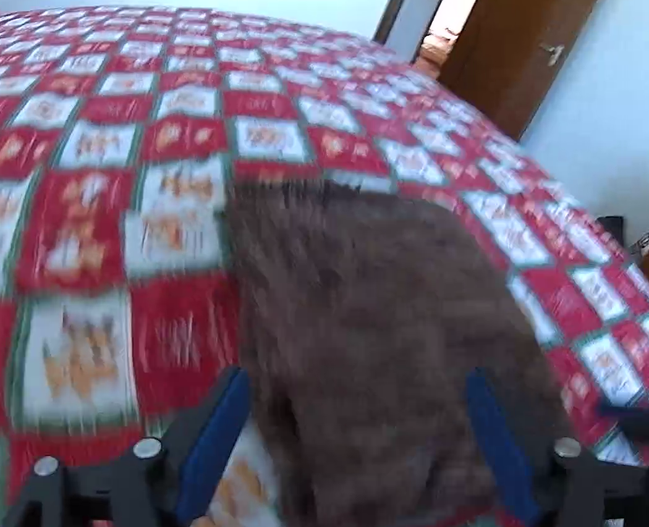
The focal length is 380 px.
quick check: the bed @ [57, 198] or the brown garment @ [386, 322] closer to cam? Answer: the brown garment
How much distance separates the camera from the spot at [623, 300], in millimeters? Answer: 401 mm
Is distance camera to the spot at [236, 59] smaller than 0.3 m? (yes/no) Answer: no
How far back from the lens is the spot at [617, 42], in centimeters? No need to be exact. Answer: 141 cm
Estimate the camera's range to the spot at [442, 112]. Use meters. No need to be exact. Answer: 0.73 m
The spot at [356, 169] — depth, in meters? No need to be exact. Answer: 0.41 m
